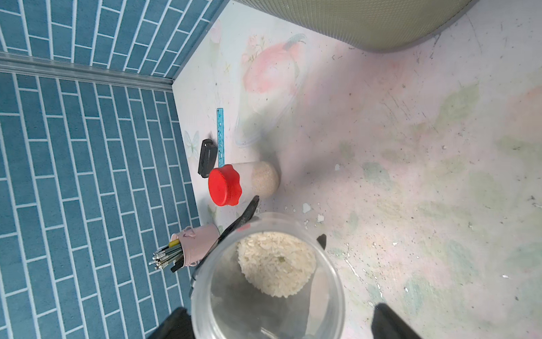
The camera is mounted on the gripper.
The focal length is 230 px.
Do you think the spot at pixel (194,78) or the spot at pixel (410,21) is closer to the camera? The spot at pixel (410,21) is in front.
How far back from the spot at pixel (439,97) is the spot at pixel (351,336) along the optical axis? I'd say 10.9 cm.
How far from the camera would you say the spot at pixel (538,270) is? That's 22.2 cm.
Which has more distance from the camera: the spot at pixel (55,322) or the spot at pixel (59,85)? The spot at pixel (59,85) is farther.
